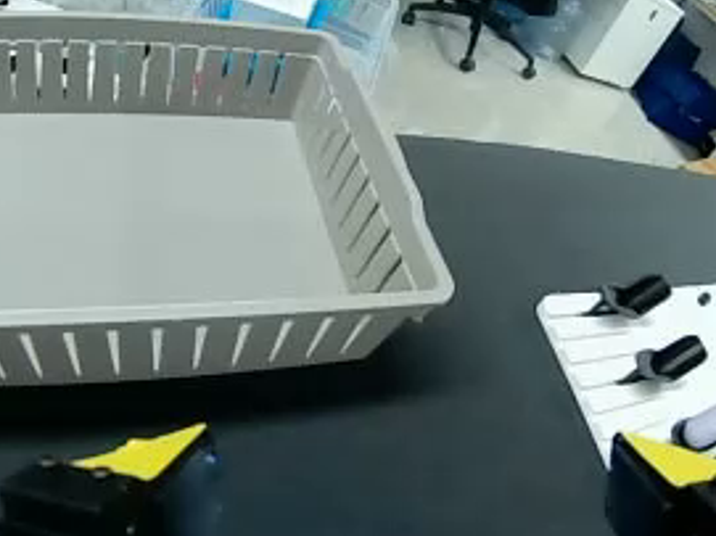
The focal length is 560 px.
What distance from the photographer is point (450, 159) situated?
48.1 cm

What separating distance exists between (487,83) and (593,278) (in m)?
2.07

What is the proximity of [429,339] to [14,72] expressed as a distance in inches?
13.56

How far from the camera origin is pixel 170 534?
87 millimetres

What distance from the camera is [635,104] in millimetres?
2812

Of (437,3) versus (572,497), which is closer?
(572,497)

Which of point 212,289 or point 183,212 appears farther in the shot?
point 183,212

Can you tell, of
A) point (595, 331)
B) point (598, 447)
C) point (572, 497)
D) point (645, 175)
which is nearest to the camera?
point (572, 497)

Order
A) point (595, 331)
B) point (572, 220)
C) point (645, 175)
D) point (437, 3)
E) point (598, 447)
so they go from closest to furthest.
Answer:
point (598, 447), point (595, 331), point (572, 220), point (645, 175), point (437, 3)

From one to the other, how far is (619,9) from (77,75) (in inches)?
109.94

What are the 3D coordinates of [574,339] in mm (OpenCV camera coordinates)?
(153, 52, 374)

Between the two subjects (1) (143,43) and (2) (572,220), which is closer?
(1) (143,43)

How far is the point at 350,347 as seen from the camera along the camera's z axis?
0.972 ft

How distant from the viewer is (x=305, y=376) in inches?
12.03

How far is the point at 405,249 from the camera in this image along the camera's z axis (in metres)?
0.30

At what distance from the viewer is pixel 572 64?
279.0 cm

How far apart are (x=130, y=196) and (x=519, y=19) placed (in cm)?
276.3

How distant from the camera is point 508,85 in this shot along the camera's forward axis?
7.735ft

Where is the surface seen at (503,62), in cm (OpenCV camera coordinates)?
(69.4, -100.1, 251.4)

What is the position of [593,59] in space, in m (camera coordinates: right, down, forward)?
(1.237, -1.109, 2.630)

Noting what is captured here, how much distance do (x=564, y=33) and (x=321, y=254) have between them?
283.7cm

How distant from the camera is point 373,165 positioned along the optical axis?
1.087 ft

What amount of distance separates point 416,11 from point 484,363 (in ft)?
8.46
